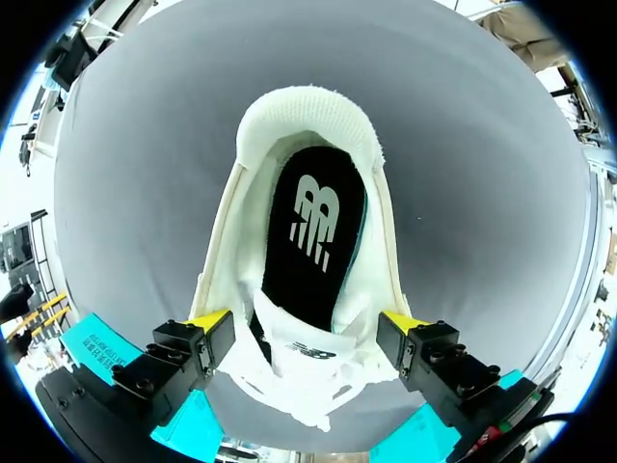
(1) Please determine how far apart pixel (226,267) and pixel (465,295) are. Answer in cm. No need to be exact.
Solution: 24
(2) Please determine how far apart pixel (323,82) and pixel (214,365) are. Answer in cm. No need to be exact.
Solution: 21
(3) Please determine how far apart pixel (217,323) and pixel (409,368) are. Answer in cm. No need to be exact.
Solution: 9
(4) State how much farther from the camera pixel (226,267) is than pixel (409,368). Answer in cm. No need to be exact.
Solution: 3
